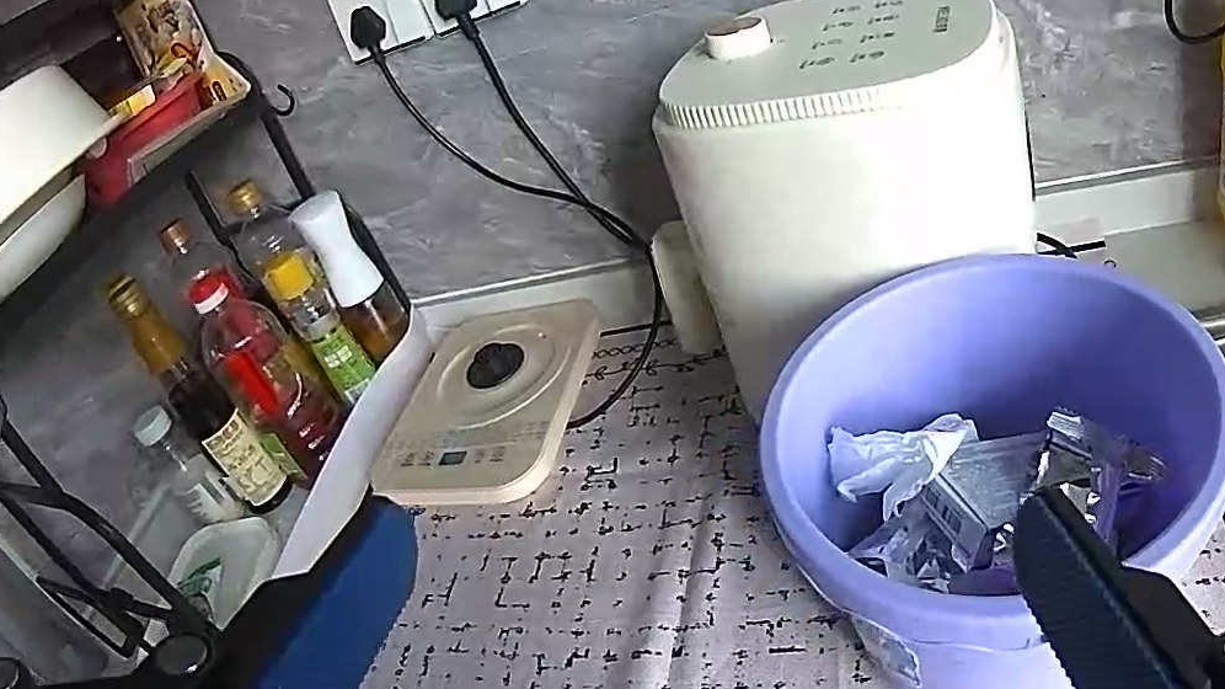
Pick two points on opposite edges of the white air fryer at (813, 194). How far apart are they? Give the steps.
Physical span: about 19.2 cm
Edges: (690, 235), (1025, 124)
Span in the image = sqrt((1025 - 690)^2 + (235 - 124)^2) = 353 px
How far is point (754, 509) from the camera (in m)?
0.48
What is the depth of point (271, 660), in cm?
6.8
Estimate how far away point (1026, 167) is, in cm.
38.7
